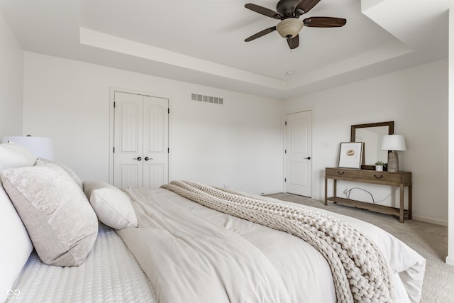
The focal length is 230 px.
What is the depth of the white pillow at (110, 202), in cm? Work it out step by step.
Edges: (83, 182), (137, 226)
Actual size ≈ 35.3 cm
Size in pixels = sqrt((137 - 83)^2 + (226 - 182)^2) = 70 px
Distance from the camera = focal length * actual size / size in pixels = 230 * 35.3 / 70 = 116.0 cm
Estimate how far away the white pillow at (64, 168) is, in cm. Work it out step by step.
Edges: (36, 159), (82, 183)
Actual size ≈ 35.9 cm
Size in pixels = sqrt((82 - 36)^2 + (183 - 159)^2) = 52 px
Distance from the camera = focal length * actual size / size in pixels = 230 * 35.9 / 52 = 158.8 cm
